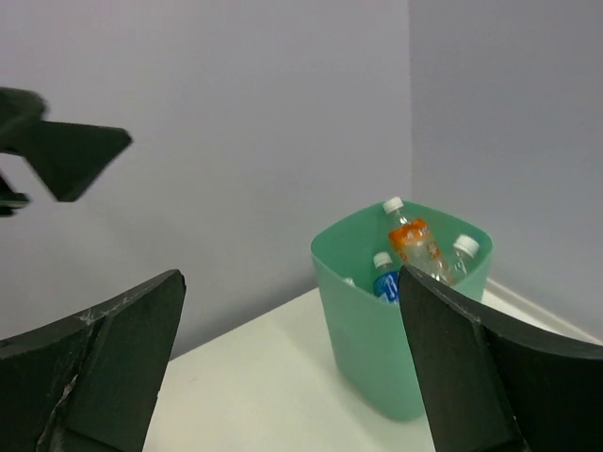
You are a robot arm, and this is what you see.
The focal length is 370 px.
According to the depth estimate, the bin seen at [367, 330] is 0.441 m from the camera.
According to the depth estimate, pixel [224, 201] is 0.678 m from the camera.
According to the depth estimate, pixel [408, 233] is 0.558 m from the camera.
